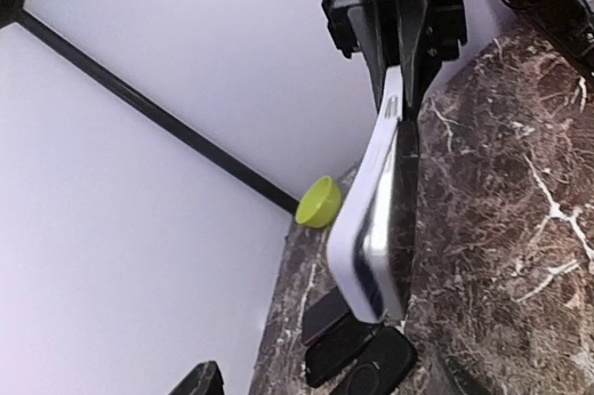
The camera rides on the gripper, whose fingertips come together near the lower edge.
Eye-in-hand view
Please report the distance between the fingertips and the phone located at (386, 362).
35.9 centimetres

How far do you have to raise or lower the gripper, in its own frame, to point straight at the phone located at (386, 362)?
27.4 centimetres down

